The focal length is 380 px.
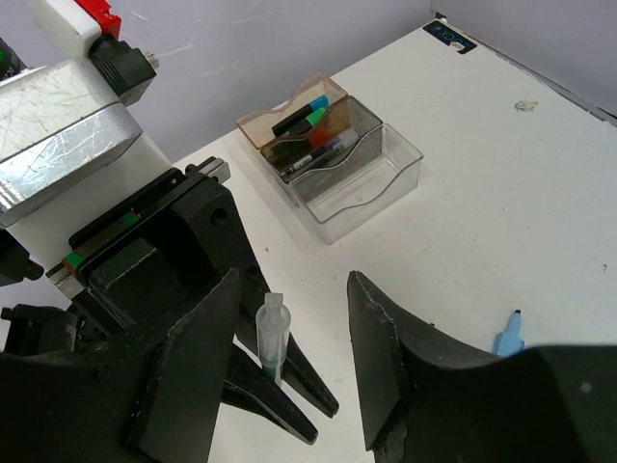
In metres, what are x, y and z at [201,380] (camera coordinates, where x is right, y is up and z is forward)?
(-0.028, -0.037, 0.098)

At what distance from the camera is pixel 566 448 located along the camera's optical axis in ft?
0.10

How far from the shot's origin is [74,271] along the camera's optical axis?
0.13 meters

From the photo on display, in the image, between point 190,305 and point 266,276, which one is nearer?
point 190,305

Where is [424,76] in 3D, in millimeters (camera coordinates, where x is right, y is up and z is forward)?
(195, 270, 631)

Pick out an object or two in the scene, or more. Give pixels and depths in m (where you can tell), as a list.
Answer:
- clear-capped pen [273,333]
- containers [390,164]: 0.555 m
- amber box [255,121]: 0.603 m
- grey box [286,166]: 0.582 m

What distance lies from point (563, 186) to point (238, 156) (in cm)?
47.5

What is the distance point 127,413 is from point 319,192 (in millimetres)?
501

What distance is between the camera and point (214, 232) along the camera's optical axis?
0.483 feet

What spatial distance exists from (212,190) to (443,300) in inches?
14.51

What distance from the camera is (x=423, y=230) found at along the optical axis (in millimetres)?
494

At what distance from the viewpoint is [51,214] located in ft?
0.41

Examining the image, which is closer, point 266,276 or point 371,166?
point 266,276

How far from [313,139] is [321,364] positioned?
0.33m

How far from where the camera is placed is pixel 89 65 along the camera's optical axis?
0.10m

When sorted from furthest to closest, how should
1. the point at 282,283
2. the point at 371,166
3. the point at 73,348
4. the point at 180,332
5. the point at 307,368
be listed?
1. the point at 371,166
2. the point at 282,283
3. the point at 73,348
4. the point at 307,368
5. the point at 180,332

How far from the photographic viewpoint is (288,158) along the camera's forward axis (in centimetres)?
57.7

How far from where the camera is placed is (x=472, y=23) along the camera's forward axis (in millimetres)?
664
